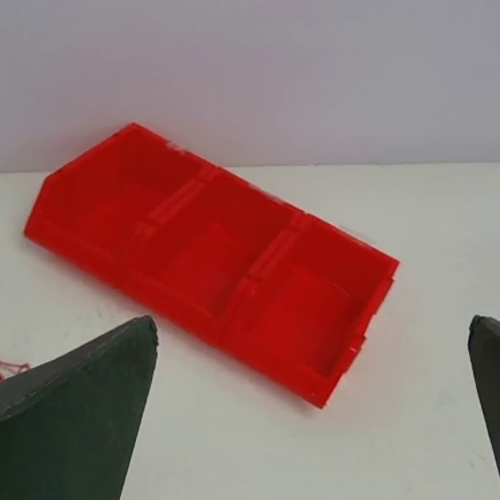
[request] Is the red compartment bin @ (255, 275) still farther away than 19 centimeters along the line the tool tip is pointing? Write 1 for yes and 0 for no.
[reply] 1
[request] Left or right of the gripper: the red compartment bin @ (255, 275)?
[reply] I'd say left.
